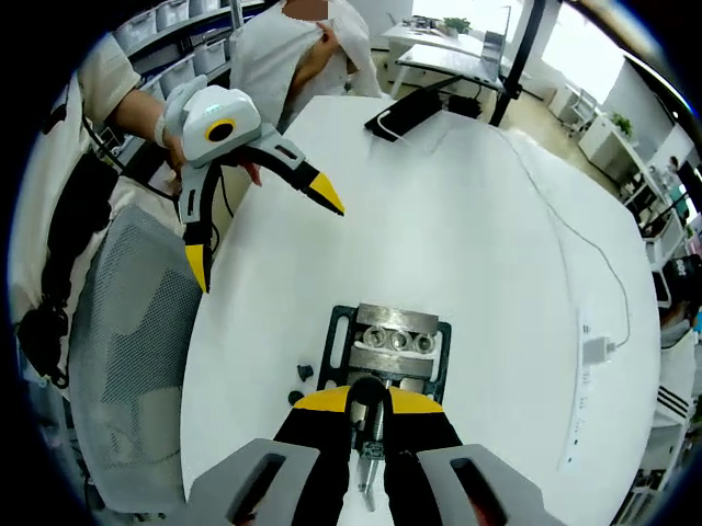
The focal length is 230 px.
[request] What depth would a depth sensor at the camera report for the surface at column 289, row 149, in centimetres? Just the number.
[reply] 19.9
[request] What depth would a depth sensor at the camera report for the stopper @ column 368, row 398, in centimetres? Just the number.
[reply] 11.0
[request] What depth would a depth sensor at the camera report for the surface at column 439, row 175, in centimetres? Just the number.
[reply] 34.2
